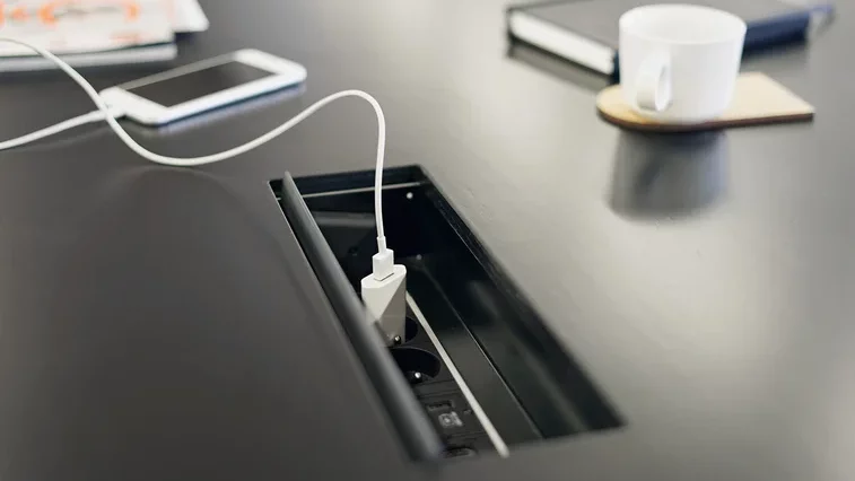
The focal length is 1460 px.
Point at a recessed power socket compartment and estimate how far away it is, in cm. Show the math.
Position in the image: (446, 315)
Edges: (317, 176), (561, 434)
Size in pixels = √((561 - 317)² + (434 - 176)²) = 355 px
Actual size ≈ 17.0 cm
Distance from the camera = focal length · actual size / size in pixels = 1460 · 17.0 / 355 = 69.9 cm
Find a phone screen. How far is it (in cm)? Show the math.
Position in the image: (199, 82)
Edges: (128, 90), (272, 72)
Size in pixels = √((272 - 128)² + (90 - 72)²) = 145 px
Actual size ≈ 8.6 cm
Distance from the camera = focal length · actual size / size in pixels = 1460 · 8.6 / 145 = 86.6 cm
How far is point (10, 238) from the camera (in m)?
0.70
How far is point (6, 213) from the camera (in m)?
0.72
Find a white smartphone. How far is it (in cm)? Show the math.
Position in the image: (202, 86)
Edges: (107, 104), (302, 66)
Size in pixels = √((302 - 107)² + (104 - 66)²) = 199 px
Actual size ≈ 11.7 cm
Distance from the camera = focal length · actual size / size in pixels = 1460 · 11.7 / 199 = 85.8 cm
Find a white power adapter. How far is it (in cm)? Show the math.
Position in the image: (386, 294)
Edges: (381, 237), (390, 344)
Size in pixels = √((390 - 381)² + (344 - 237)²) = 107 px
Actual size ≈ 5.2 cm
Distance from the camera = focal length · actual size / size in pixels = 1460 · 5.2 / 107 = 71.0 cm
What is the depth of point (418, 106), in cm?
85.1
